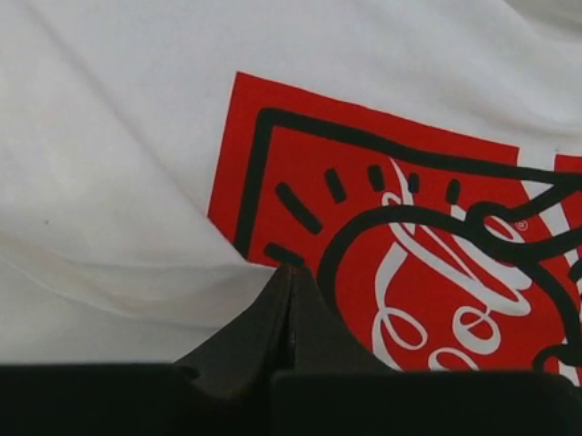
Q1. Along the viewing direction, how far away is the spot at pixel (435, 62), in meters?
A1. 0.221 meters.

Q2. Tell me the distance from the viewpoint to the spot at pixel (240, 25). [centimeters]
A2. 19.6 centimeters.

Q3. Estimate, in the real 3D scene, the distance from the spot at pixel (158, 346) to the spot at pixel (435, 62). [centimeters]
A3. 16.1 centimeters.

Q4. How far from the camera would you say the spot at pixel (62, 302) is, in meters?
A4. 0.180 meters.

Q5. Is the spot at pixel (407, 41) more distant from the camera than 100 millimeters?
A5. Yes.

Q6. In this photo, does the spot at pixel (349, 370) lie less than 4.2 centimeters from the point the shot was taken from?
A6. No.

